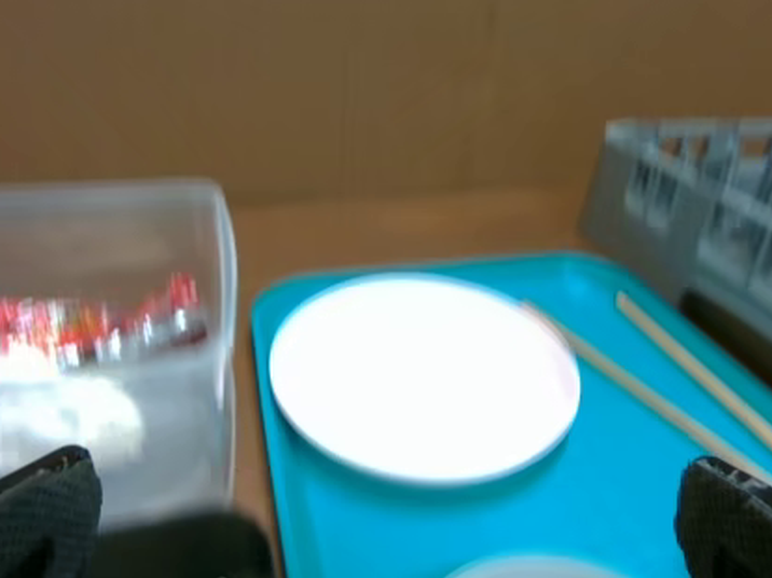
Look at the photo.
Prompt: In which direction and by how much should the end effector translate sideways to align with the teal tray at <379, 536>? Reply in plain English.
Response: My estimate is 0.6 centimeters to the left.

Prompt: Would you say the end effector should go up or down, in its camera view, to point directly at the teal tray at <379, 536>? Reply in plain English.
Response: Down, toward the teal tray at <379, 536>.

